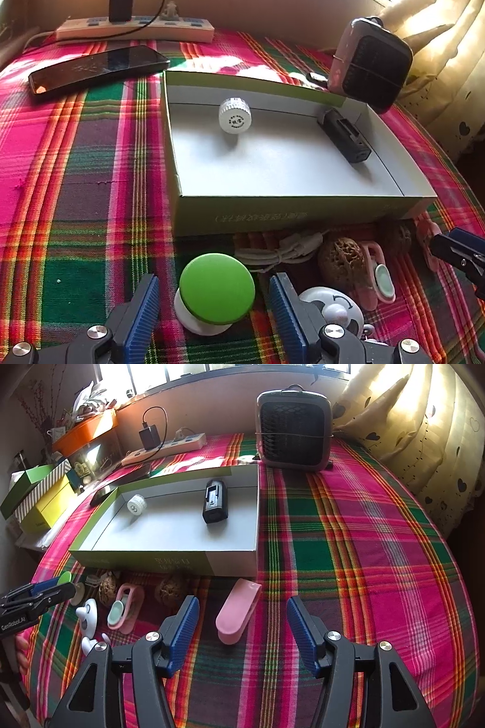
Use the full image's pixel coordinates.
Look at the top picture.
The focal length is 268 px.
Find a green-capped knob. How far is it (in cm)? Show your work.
Location: (216, 289)
Endpoints: (178, 289), (255, 289)
Span in pixels = 255 - 178 = 77 px
Real span ≈ 3.4 cm
Distance = focal length · real span / span in pixels = 268 · 3.4 / 77 = 11.8 cm
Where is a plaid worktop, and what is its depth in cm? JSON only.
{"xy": [40, 220], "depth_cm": 14.2}
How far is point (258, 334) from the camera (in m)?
0.131
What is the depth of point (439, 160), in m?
0.338
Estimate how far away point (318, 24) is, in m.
0.479
